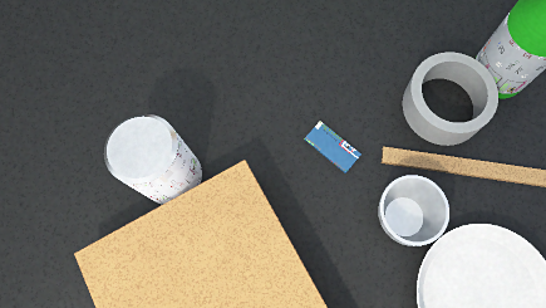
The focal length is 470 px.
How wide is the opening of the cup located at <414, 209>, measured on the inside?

64 millimetres

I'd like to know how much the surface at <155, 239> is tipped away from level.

0°

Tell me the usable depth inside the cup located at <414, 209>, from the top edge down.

52 millimetres

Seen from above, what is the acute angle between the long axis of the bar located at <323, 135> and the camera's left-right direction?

42°

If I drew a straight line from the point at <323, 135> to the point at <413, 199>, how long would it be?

127 millimetres

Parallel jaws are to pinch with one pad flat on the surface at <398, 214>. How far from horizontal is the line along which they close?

90°

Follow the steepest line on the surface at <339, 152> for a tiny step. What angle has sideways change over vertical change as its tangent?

90°

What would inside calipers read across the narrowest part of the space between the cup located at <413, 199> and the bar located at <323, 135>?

52 millimetres

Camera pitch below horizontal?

74°

